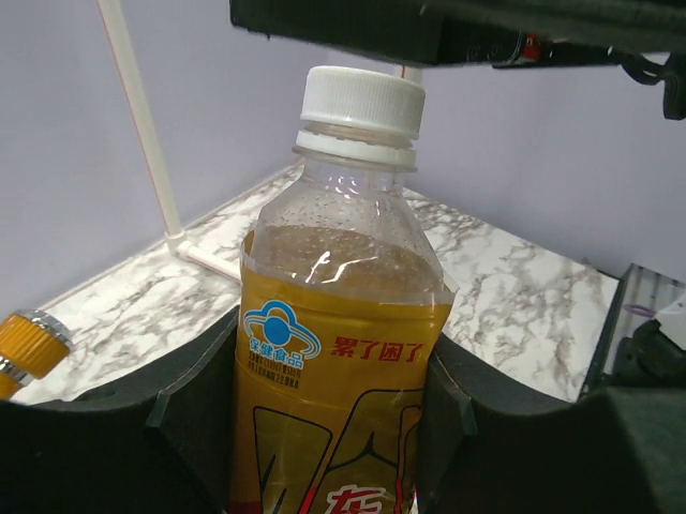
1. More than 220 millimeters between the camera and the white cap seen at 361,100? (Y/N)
N.
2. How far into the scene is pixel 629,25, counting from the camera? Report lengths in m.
0.074 meters.
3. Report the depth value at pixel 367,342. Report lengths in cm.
9.3 centimeters.
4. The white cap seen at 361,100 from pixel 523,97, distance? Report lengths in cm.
79.1 centimeters.
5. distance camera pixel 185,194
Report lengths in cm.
78.9 centimeters.
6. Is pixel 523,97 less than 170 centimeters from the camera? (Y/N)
Y.
